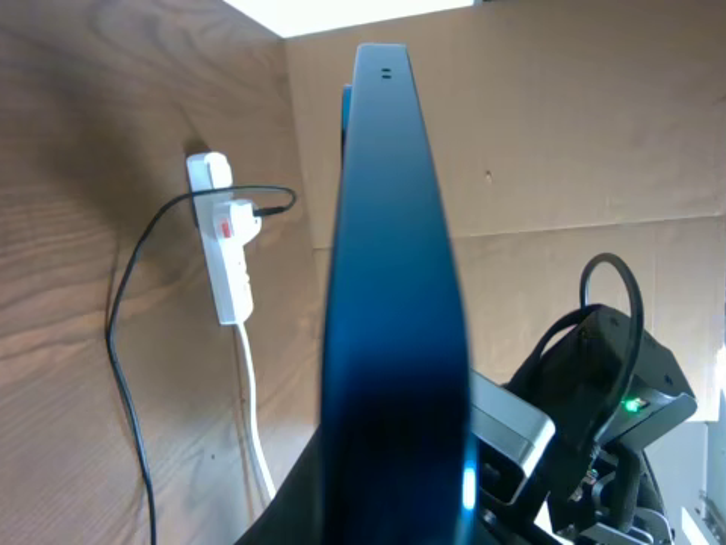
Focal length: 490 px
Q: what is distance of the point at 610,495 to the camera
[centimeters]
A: 27.1 centimeters
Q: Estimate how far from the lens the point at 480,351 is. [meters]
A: 0.984 meters
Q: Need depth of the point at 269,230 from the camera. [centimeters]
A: 79.8 centimeters
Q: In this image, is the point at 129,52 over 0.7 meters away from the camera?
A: no
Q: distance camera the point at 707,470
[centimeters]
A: 327.5 centimeters
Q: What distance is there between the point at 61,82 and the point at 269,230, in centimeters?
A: 42.5 centimeters
